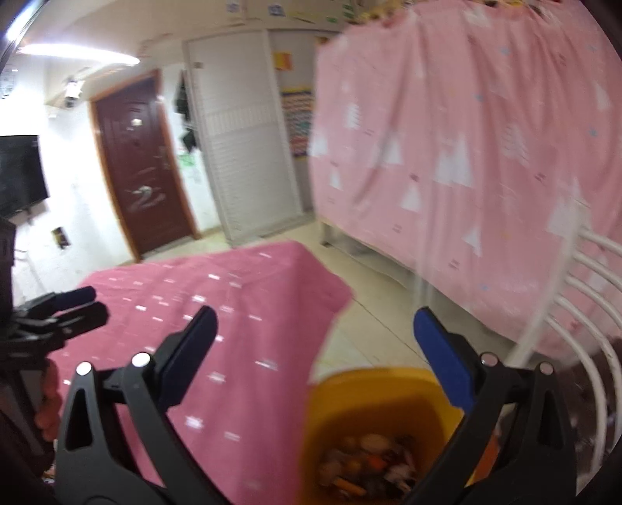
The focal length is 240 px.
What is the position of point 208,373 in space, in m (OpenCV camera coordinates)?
(-0.099, 0.118, 0.182)

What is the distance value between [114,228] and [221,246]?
140.6 centimetres

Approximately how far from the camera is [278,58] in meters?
1.71

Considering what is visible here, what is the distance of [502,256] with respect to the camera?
666mm

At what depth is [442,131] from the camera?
80.3 cm

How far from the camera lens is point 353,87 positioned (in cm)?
114.0

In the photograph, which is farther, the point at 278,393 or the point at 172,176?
the point at 172,176

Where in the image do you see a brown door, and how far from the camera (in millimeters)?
[140,163], 1986 millimeters

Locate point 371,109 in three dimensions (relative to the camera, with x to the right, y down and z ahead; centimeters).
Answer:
(29.1, -70.7, 108.2)

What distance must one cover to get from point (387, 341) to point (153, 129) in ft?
9.27

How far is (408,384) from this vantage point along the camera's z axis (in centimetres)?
25.9

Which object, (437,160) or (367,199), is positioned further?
(367,199)

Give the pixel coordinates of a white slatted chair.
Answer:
(583, 295)

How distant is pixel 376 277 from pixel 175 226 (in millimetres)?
2257

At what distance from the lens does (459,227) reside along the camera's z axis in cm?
81.4

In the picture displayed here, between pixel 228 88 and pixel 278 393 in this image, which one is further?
pixel 228 88

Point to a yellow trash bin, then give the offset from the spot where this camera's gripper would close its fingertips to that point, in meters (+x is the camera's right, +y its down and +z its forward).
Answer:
(373, 392), offset (0.080, 0.169, 0.152)

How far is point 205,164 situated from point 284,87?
1.01 m

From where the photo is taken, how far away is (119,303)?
0.29 meters

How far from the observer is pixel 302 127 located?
6.868 ft
